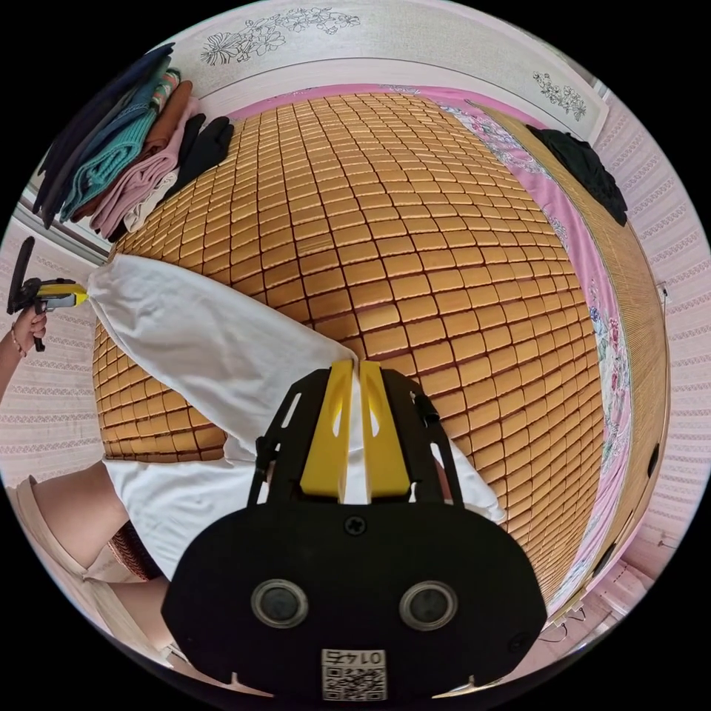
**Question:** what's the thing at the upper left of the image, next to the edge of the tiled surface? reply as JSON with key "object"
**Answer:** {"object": "stack of folded clothes"}

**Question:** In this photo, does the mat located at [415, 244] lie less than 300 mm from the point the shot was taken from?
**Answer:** yes

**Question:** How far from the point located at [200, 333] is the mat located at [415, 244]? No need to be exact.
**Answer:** 274 mm

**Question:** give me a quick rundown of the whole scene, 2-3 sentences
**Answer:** A fisheye view looks over a bed-like surface covered with a tan tiled mat, with a black and yellow gripper in the foreground. A white piece of fabric is stretched out on the mat, and a hand at the left holds a second gripper at its far end. Folded clothes are piled at the upper left and a dark cloth lies at the upper right.

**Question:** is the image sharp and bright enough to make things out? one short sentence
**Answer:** Yes, it's evenly lit and mostly sharp, though the fisheye lens bends everything.

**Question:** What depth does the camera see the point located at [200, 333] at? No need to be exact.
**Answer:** 202 mm

